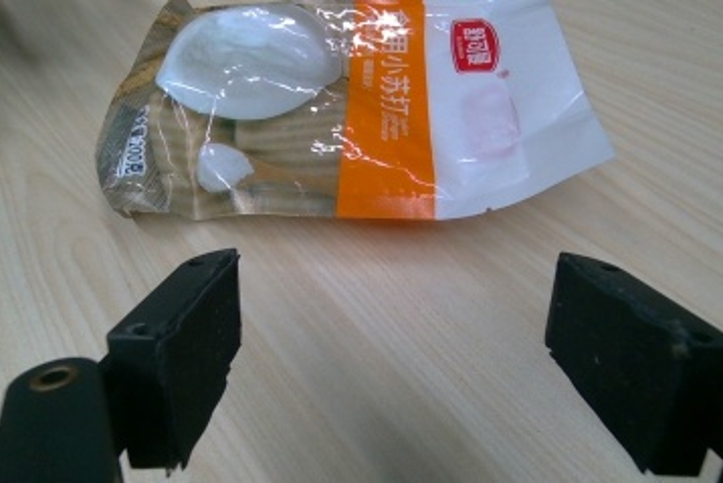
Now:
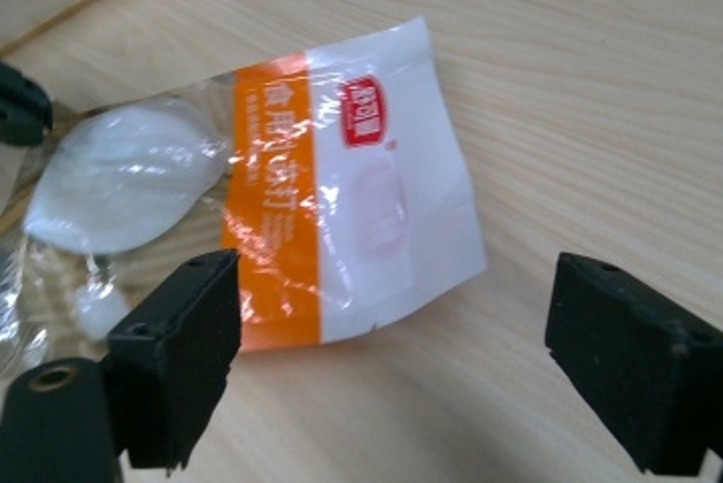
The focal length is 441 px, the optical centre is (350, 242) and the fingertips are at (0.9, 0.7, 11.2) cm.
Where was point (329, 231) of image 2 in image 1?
[442, 135]
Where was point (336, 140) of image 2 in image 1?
[448, 65]
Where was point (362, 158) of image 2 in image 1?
[474, 82]
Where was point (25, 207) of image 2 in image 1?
[155, 71]
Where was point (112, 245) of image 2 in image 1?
[239, 114]
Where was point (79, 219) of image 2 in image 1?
[210, 86]
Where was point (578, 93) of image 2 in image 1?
[667, 68]
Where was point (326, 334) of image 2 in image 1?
[440, 213]
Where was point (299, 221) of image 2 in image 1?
[413, 124]
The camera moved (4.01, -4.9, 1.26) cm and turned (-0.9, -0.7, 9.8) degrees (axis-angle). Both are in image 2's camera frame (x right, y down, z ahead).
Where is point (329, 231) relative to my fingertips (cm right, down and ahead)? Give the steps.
Match in image 1: (442, 135)
Lens distortion: small
With the camera's turn undone = (442, 135) rotated by (0.9, 0.7, -9.8) degrees = (428, 113)
Disparity in y = 113 - 231 = -118 px
Pixels from centre = 113 - 242 = -129 px
Depth = (focal length * move down - pixels from centre * move ahead) / disparity = (441 * (-4.9) - (-129) * 1.26) / (-118) = (-2160.9 - (-162.54)) / (-118) = -1998.36 / (-118) = 16.9 cm
Right of the camera = (x - centre x) * depth / focal length = (329 - 350) * 16.9 / 441 = -0.8 cm
Down from the camera = (y - centre y) * depth / focal length = (231 - 242) * 16.9 / 441 = -0.4 cm
From the fingertips = (right, down, depth) - fingertips = (-0.8, -0.4, 16.9) - (0.9, 0.7, 11.2) = (-1.7, -1.1, 5.7) cm
Between the fingers? no
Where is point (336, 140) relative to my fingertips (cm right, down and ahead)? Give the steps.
Match in image 1: (448, 65)
Lens distortion: small
With the camera's turn undone = (448, 65) rotated by (0.9, 0.7, -9.8) degrees = (422, 42)
Disparity in y = 42 - 140 = -98 px
Pixels from centre = 42 - 242 = -200 px
Depth = (focal length * move down - pixels from centre * move ahead) / disparity = (441 * (-4.9) - (-200) * 1.26) / (-98) = (-2160.9 - (-252)) / (-98) = -1908.9 / (-98) = 19.5 cm
Right of the camera = (x - centre x) * depth / focal length = (336 - 350) * 19.5 / 441 = -0.6 cm
Down from the camera = (y - centre y) * depth / focal length = (140 - 242) * 19.5 / 441 = -4.5 cm
From the fingertips = (right, down, depth) - fingertips = (-0.6, -4.5, 19.5) - (0.9, 0.7, 11.2) = (-1.5, -5.2, 8.3) cm
Between the fingers? no
